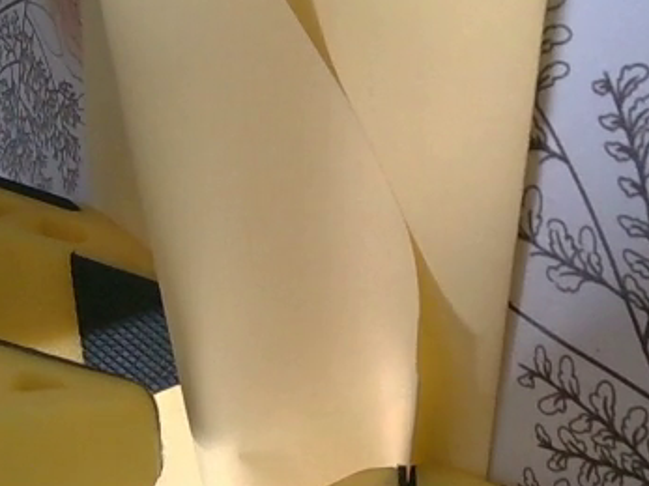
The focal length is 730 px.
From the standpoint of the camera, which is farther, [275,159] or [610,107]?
[275,159]

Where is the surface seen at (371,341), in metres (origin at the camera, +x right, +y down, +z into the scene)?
(0.006, 0.012, 0.092)

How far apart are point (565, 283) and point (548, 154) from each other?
0.53 inches

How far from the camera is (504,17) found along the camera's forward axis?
71mm

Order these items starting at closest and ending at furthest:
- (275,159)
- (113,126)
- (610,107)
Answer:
(610,107)
(275,159)
(113,126)

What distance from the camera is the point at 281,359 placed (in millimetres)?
101

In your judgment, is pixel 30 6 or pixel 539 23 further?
pixel 30 6

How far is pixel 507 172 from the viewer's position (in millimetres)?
75

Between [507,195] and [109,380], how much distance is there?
5.3cm

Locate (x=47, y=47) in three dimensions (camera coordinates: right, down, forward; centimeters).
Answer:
(-5.4, -3.9, 14.9)

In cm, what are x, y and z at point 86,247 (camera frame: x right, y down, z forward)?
(-3.9, 0.1, 12.6)

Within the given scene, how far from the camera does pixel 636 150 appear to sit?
65 millimetres

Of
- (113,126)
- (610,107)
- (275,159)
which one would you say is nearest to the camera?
(610,107)

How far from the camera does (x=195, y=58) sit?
0.097m

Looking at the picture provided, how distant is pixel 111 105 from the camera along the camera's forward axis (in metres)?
0.135

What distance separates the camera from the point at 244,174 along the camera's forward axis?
0.097 metres

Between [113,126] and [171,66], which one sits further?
[113,126]

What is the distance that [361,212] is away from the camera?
8.8cm

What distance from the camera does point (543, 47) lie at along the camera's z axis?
0.070 metres

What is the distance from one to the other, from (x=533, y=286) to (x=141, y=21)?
0.064 metres

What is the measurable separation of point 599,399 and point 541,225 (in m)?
0.019

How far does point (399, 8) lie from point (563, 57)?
0.019 metres

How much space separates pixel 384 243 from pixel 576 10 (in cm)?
3.5
